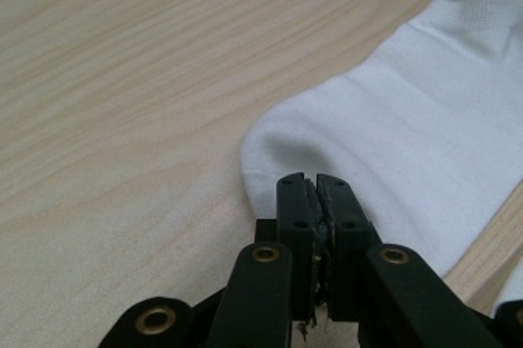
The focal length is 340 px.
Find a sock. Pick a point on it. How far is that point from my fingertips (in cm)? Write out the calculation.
Where the fingertips would meet: pixel (311, 209), depth ≈ 11.4 cm
Sock: pixel (432, 126), depth ≈ 13.2 cm
Forward = object depth − fingertip depth = 13.2 − 11.4 = 1.8 cm
Right of the fingertips ≈ 4.9 cm
Down from the fingertips ≈ -3.1 cm
Total distance = √(forward² + right² + down²) = √(1.8² + 4.9² + (-3.1)²) = 6.1 cm
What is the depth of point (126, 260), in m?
0.106
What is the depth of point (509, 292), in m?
0.107
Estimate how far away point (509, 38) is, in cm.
15.8
